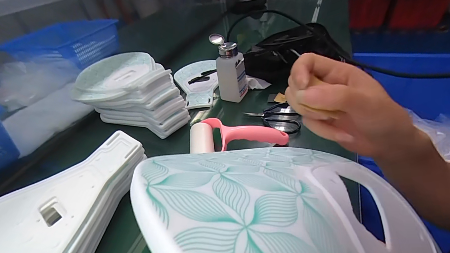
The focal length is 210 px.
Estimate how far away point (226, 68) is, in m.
0.45
